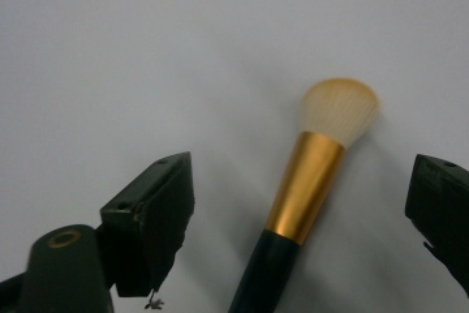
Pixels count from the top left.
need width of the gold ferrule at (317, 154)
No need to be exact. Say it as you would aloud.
Nineteen millimetres.
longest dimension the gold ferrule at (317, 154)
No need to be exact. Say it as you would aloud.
Forty-five millimetres.
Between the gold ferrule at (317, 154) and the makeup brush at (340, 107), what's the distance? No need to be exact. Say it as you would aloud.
Twenty-three millimetres.
